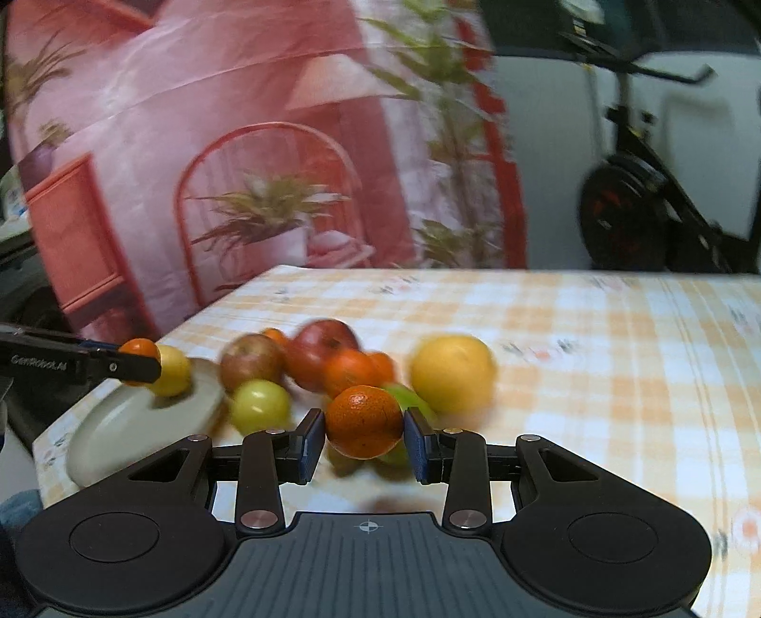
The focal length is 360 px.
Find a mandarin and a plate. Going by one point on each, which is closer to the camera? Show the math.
Mandarin: at (363, 420), depth ≈ 13.1 cm
Plate: at (142, 419), depth ≈ 31.5 cm
Depths: 13.1 < 31.5
Closer to the camera: mandarin
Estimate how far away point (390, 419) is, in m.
0.134
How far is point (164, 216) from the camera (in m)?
0.624
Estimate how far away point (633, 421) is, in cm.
17.5
